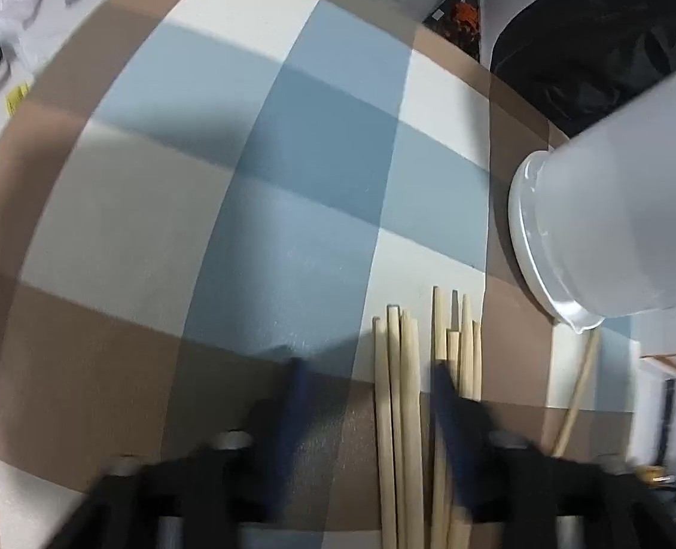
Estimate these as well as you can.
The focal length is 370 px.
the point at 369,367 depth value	13.8 cm
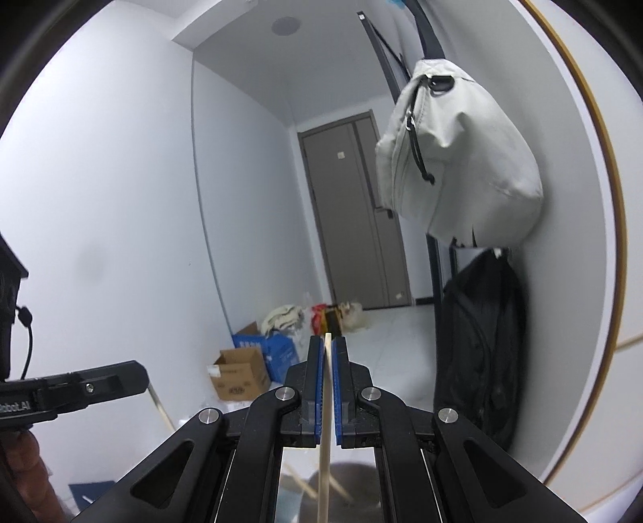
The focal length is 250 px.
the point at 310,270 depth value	241.0 cm
